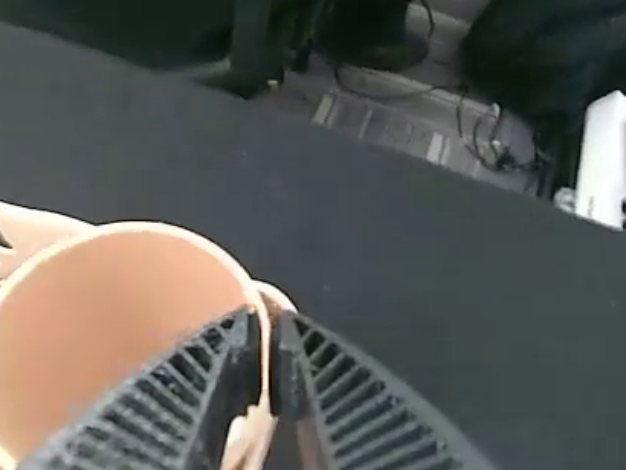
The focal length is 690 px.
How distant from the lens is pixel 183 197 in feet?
1.24

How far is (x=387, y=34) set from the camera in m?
1.25

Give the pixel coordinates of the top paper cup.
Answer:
[100,341]

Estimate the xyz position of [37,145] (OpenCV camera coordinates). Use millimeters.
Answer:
(-152, -50, 385)

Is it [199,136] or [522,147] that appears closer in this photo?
[199,136]

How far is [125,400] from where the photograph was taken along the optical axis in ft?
0.34

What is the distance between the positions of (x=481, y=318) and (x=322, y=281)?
3.42 inches

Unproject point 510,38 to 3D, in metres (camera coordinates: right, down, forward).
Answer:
(0.338, -0.336, 1.166)

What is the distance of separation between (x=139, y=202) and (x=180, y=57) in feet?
1.36

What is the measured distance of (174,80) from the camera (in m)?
0.41

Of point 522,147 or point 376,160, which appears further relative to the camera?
point 522,147

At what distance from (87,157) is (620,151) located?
83.6 cm

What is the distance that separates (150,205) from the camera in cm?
37.5

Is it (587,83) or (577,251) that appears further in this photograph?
(587,83)

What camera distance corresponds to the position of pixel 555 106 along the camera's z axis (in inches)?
45.96

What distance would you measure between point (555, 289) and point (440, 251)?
0.216 ft

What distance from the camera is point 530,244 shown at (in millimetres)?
389

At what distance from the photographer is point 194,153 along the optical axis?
1.286 feet
